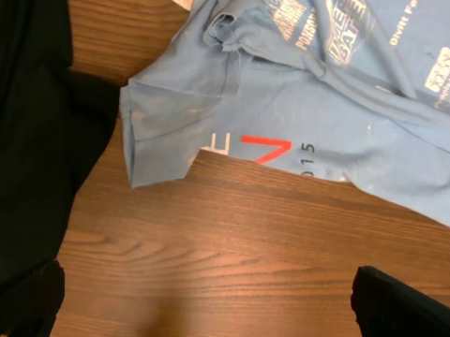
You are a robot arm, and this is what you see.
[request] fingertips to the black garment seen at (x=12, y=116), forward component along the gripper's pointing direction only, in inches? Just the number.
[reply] 8.6
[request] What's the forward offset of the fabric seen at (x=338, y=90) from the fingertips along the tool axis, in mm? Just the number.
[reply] 243
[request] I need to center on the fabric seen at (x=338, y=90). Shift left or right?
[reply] right
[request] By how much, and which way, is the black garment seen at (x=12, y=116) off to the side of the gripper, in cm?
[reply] left: 19.4
